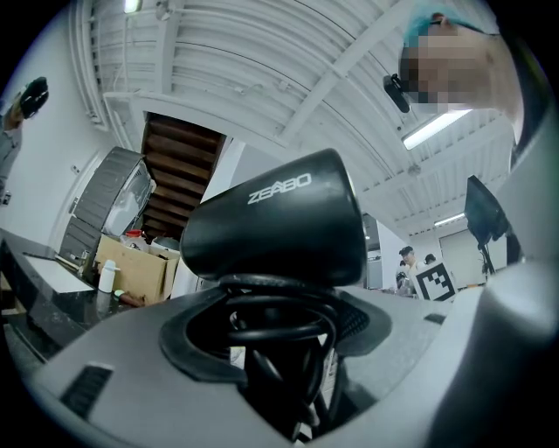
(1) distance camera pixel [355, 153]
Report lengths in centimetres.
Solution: Somewhere near 167.1 centimetres.
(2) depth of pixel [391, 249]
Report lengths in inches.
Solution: About 180.7 inches.
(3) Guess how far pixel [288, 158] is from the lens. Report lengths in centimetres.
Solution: Roughly 165.3 centimetres from the viewpoint.
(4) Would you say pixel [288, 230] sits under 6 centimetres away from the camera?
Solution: nope
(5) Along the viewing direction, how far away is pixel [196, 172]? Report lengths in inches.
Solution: Close to 68.3 inches.
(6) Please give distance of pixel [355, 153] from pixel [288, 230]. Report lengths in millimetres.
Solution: ~2196 millimetres
